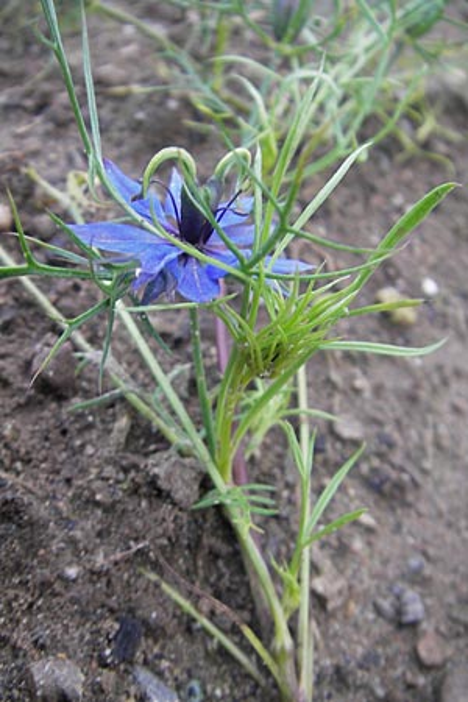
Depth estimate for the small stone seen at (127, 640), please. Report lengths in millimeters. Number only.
210
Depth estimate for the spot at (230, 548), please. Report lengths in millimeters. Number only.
227
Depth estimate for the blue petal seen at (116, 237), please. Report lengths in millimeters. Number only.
191
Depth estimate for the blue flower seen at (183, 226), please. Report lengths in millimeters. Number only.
196
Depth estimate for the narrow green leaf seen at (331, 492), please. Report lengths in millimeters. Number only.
216
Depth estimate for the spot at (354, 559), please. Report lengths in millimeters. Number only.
245
